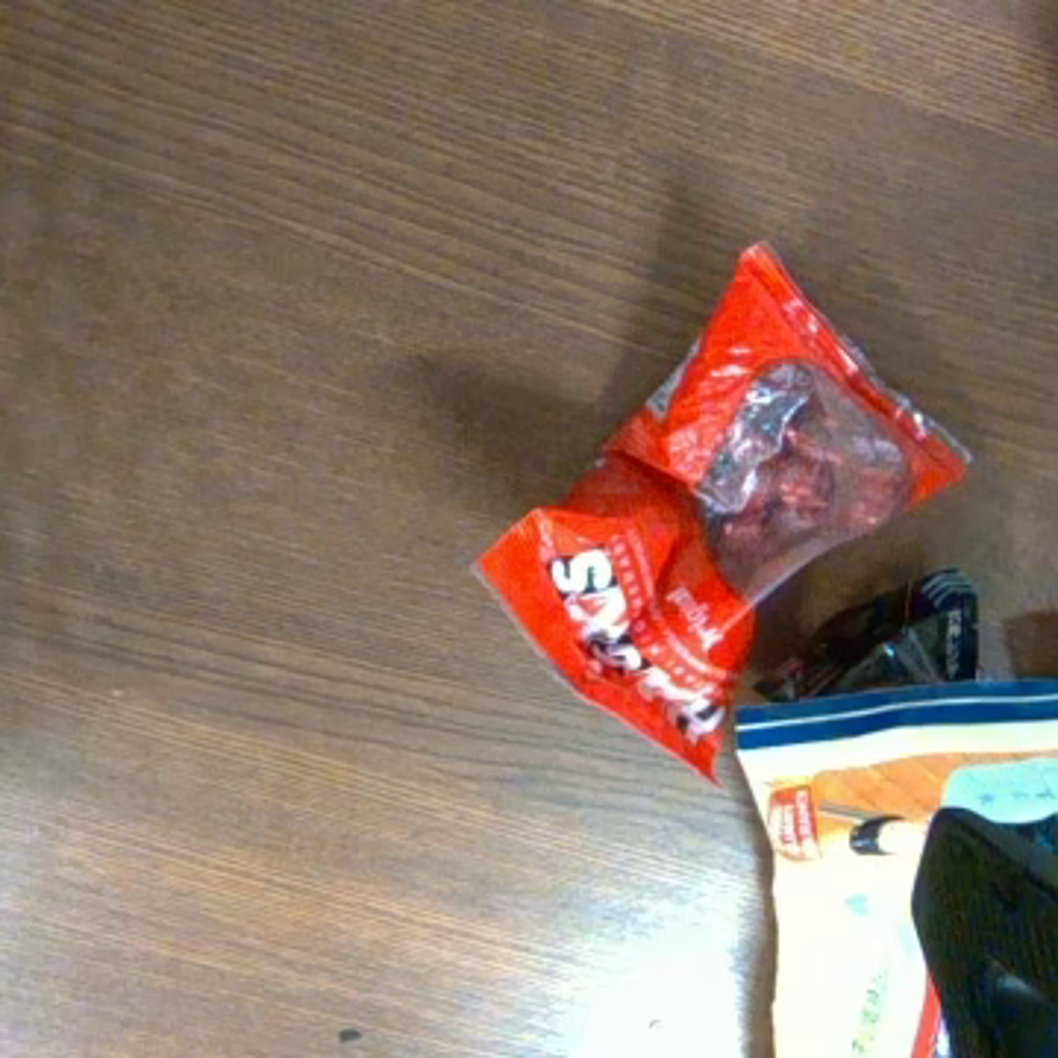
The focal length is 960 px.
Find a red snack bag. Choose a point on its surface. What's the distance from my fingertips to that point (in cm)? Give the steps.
Where the fingertips would meet: at (445, 868), depth ~ 9.5 cm
Red snack bag: at (777, 454), depth ~ 30.8 cm
Ahead = object depth - fingertip depth = 30.8 - 9.5 = 21.3 cm
Right of the fingertips ~ 10.5 cm
Down from the fingertips ~ -5.9 cm
Total distance = sqrt(ahead**2 + right**2 + down**2) = sqrt(21.3**2 + 10.5**2 + (-5.9)**2) = 24.5 cm
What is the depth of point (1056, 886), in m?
0.076
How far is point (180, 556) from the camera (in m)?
0.344
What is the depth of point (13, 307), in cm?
33.0
